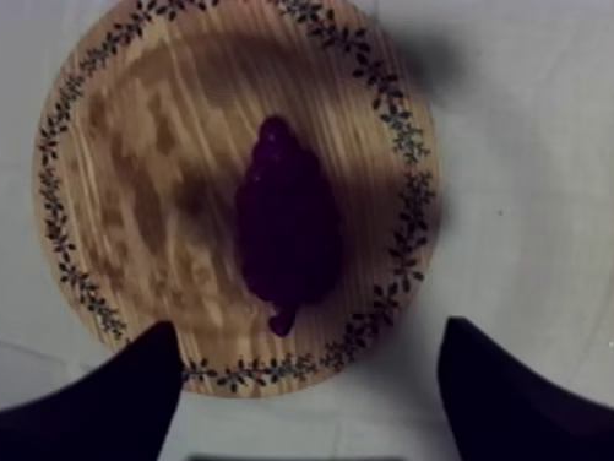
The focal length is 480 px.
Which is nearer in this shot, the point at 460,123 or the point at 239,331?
the point at 460,123

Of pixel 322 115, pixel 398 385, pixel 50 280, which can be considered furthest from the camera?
pixel 50 280

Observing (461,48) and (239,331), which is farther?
(239,331)

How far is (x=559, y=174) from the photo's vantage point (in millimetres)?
283

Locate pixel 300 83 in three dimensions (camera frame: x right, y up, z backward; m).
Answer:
(-0.004, 0.094, -0.295)

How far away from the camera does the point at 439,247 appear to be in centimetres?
30.3

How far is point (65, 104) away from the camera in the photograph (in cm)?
32.3

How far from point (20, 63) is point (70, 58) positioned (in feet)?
0.21

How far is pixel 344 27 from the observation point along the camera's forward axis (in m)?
0.28

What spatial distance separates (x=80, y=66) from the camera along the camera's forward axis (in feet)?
1.03

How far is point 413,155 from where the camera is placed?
285 millimetres

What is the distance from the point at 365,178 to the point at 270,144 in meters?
0.07

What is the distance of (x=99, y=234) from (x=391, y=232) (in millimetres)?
216

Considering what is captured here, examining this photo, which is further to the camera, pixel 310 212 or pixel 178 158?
pixel 178 158

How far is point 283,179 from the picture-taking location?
0.880ft

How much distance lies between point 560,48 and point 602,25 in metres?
0.04

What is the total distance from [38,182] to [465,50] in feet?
1.08

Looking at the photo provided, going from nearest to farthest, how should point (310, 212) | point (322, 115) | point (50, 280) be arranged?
point (310, 212) → point (322, 115) → point (50, 280)

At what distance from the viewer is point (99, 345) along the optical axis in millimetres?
360

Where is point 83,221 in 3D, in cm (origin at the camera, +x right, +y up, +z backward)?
(-17.2, 0.7, -33.8)

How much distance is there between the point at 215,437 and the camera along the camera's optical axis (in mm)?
355

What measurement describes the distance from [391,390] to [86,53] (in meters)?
0.34

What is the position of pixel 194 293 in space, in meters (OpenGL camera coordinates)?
(-0.081, -0.045, -0.335)
